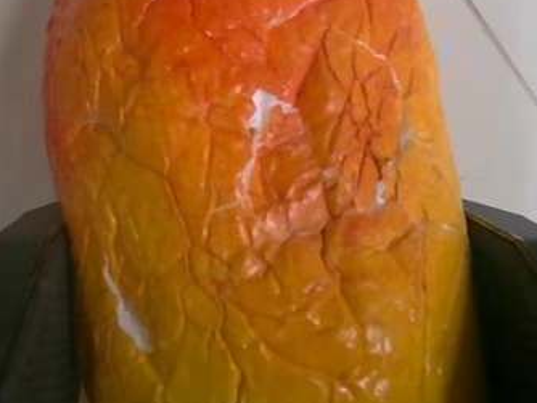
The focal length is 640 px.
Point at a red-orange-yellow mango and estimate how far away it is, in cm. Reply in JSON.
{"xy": [261, 204], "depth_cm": 6.4}
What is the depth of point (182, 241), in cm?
6.4
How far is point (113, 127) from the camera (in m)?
0.069
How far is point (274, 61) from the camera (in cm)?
6.7
